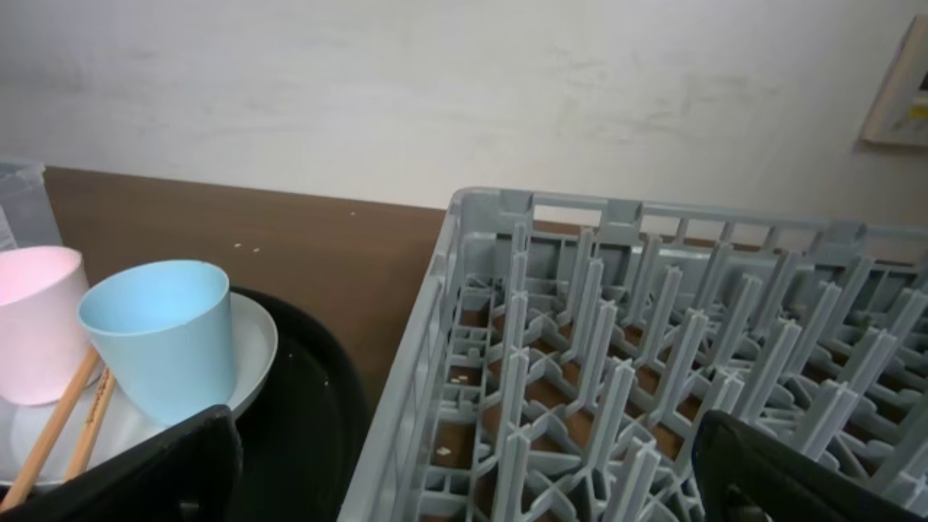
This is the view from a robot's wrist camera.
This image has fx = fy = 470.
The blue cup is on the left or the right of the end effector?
left
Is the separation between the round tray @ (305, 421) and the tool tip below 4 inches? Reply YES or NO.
NO
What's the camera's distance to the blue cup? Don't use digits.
twelve inches
